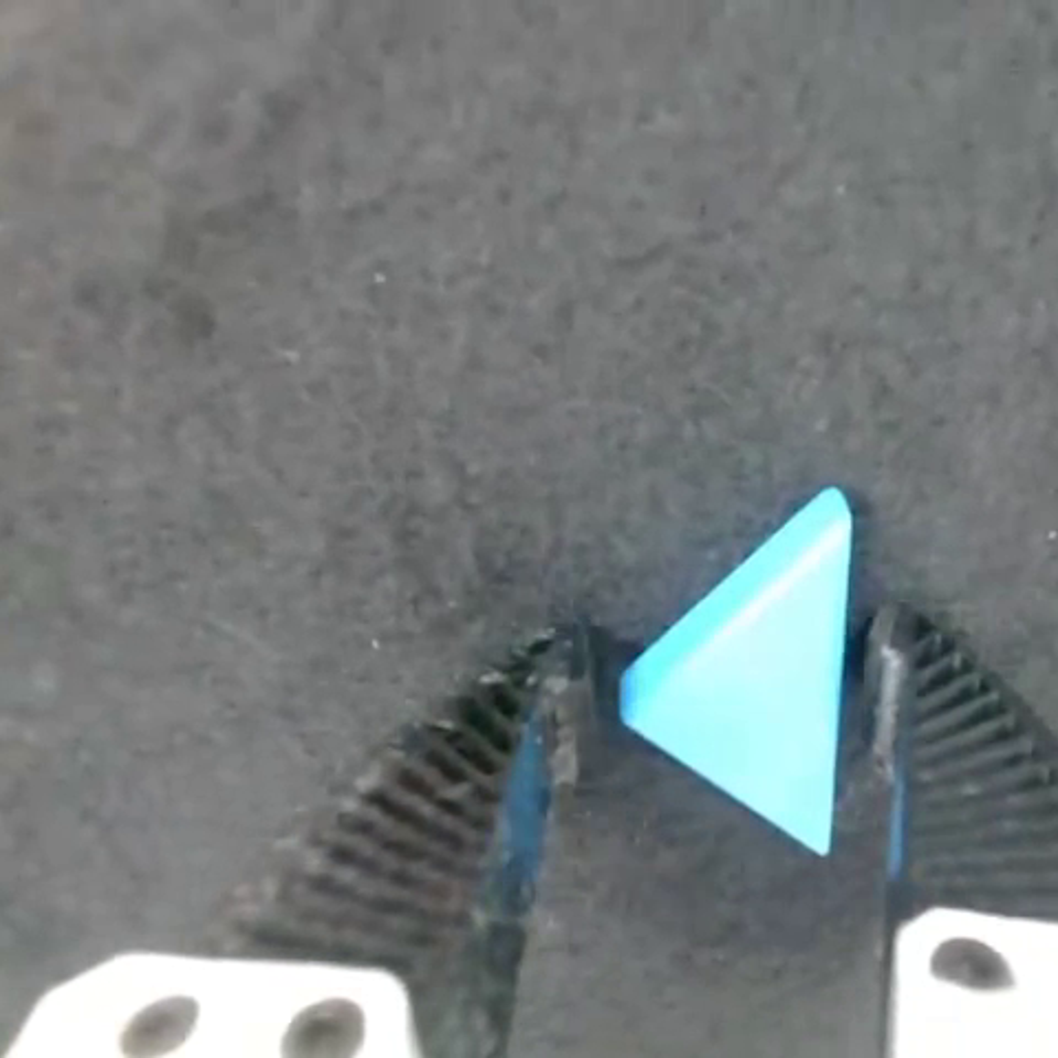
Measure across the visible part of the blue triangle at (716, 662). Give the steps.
Real span ≈ 2.4 cm
Opposite edges: (640, 656), (842, 672)
Apparent span = sqrt((842 - 640)^2 + (672 - 656)^2) = 203 px
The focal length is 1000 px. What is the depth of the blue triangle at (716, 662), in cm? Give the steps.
Distance from the camera = focal length * real span / apparent span = 1000 * 2.4 / 203 = 11.8 cm
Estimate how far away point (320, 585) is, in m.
0.113
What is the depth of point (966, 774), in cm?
9.7
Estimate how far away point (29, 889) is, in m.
0.128
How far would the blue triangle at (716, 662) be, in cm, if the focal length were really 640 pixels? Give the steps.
Distance from the camera = focal length * real span / apparent span = 640 * 2.4 / 203 = 7.6 cm
